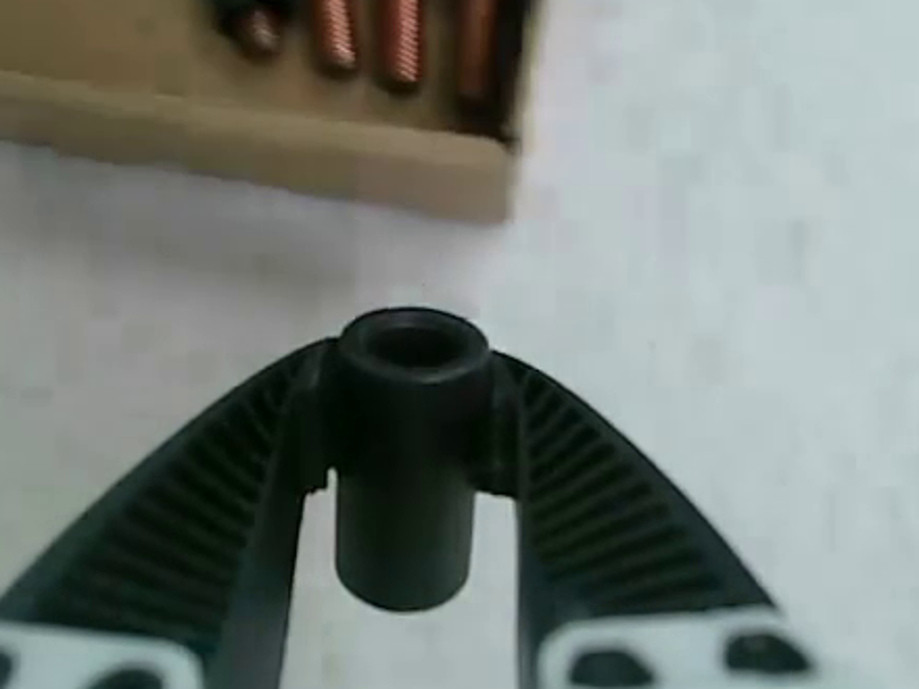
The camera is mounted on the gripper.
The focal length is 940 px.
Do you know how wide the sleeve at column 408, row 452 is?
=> ~0.019 meters
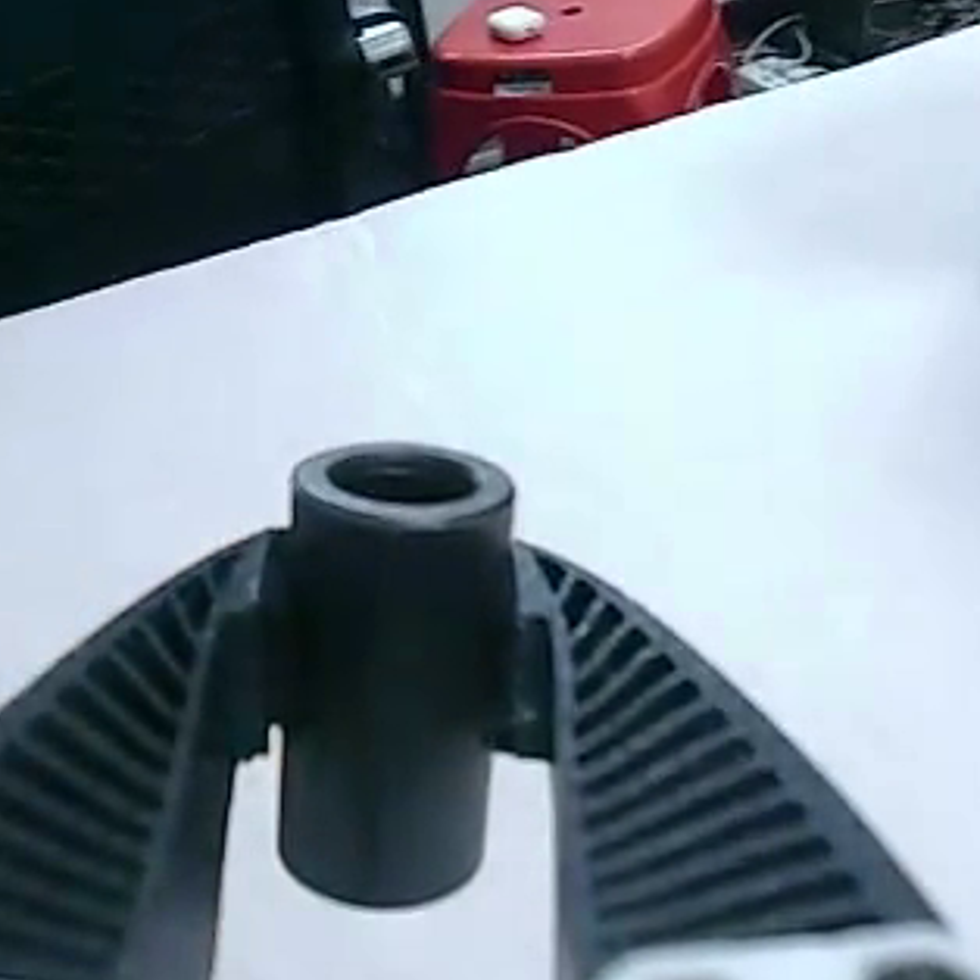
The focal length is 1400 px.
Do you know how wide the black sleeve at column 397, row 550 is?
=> ~0.021 meters
